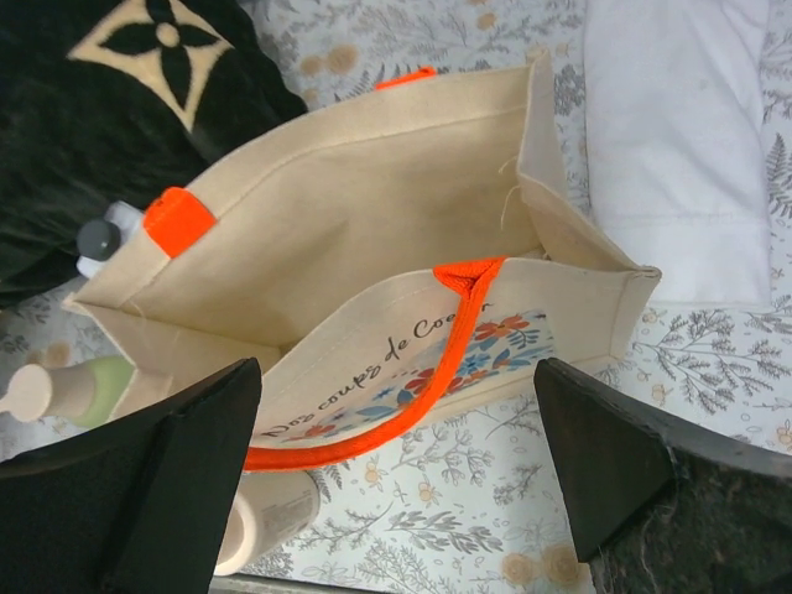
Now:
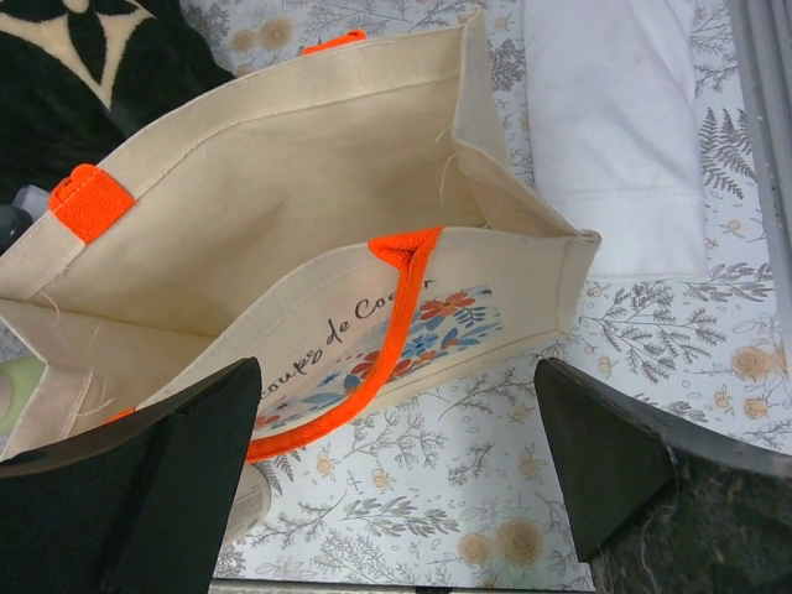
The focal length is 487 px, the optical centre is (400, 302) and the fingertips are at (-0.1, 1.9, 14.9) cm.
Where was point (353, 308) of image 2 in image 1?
[412, 328]
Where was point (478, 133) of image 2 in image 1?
[541, 166]
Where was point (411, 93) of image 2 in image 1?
[476, 125]
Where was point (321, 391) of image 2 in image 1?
[375, 404]
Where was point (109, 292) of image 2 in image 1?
[188, 302]
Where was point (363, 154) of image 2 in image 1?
[426, 179]
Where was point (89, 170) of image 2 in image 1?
[178, 192]
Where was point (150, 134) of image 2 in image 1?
[233, 160]
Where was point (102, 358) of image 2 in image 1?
[179, 363]
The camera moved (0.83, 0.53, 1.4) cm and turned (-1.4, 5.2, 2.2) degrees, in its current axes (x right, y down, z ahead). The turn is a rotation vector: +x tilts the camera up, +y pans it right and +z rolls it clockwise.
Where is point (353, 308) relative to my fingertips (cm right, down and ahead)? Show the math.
In image 1: (412, 328)
Lens distortion: small
Corrected for the turn = (412, 328) rotated by (1.4, -5.2, -2.2) degrees = (369, 316)
Parallax in x = 369 - 353 = 16 px
Pixels from centre = 369 - 400 = -31 px
Depth = (focal length * move right - pixels from centre * move ahead) / parallax = (487 * 0.83 - (-31) * 1.4) / 16 = (404.21 - (-43.4)) / 16 = 447.61 / 16 = 28.0 cm
Right of the camera = (x - centre x) * depth / focal length = (353 - 400) * 28.0 / 487 = -2.7 cm
Down from the camera = (y - centre y) * depth / focal length = (308 - 302) * 28.0 / 487 = 0.3 cm
From the fingertips = (right, down, depth) - fingertips = (-2.7, 0.3, 28.0) - (-0.1, 1.9, 14.9) = (-2.6, -1.6, 13.1) cm
Would the fingertips close on that exact spot? no
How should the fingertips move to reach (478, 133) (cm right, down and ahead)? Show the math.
In image 1: (541, 166)
Lens distortion: small
Corrected for the turn = (541, 166) rotated by (1.4, -5.2, -2.2) degrees = (490, 152)
Parallax in y = 152 - 133 = 19 px
Pixels from centre = 152 - 302 = -150 px
Depth = (focal length * move down - pixels from centre * move ahead) / parallax = (487 * 0.53 - (-150) * 1.4) / 19 = (258.11 - (-210)) / 19 = 468.11 / 19 = 24.6 cm
Right of the camera = (x - centre x) * depth / focal length = (478 - 400) * 24.6 / 487 = 3.9 cm
Down from the camera = (y - centre y) * depth / focal length = (133 - 302) * 24.6 / 487 = -8.5 cm
From the fingertips = (right, down, depth) - fingertips = (3.9, -8.5, 24.6) - (-0.1, 1.9, 14.9) = (4.0, -10.4, 9.7) cm
Would the fingertips close on that exact spot? no
